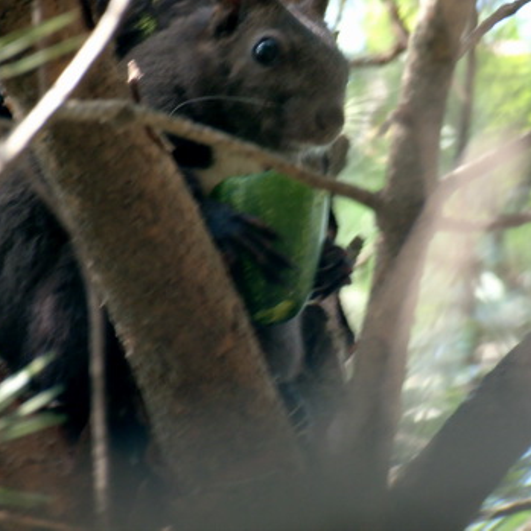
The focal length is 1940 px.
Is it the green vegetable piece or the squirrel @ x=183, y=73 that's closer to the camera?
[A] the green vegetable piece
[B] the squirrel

A

